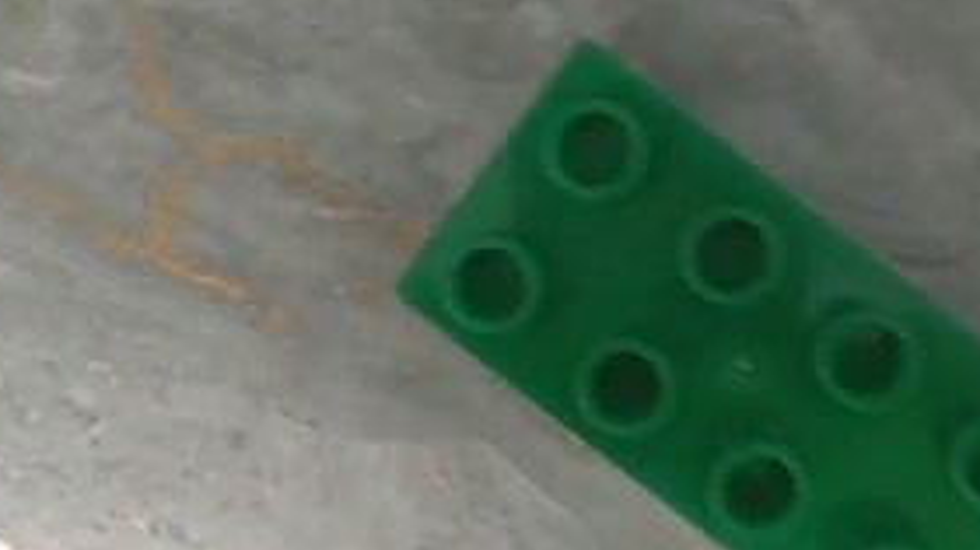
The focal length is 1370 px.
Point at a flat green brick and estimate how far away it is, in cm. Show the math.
Pixel: (743, 352)
Edge pixels: (648, 488), (843, 236)
Size in the image = √((843 − 648)² + (488 − 236)²) = 319 px
Physical size ≈ 3.1 cm
Distance from the camera = focal length × physical size / size in the image = 1370 × 3.1 / 319 = 13.3 cm
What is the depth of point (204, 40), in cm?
15.3
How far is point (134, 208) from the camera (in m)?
0.157
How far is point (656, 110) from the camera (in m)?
0.130
